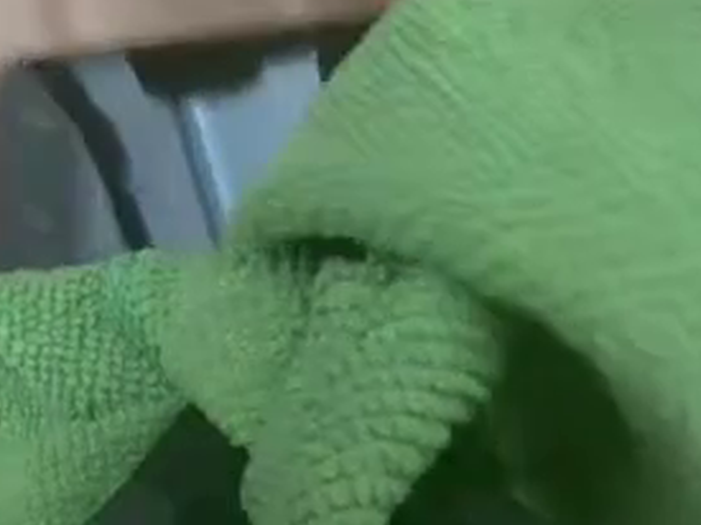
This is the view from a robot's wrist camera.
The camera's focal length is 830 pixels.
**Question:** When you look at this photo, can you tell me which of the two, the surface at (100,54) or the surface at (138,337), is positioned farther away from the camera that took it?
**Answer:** surface at (100,54)

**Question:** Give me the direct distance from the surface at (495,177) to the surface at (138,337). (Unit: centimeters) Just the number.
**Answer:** 5

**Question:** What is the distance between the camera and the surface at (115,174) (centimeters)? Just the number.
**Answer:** 16

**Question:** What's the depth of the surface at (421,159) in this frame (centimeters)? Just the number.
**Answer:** 8

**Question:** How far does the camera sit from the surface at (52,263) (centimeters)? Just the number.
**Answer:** 16

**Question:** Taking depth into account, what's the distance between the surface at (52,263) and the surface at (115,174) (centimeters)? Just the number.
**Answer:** 2

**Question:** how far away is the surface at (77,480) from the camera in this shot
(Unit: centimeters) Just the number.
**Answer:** 10

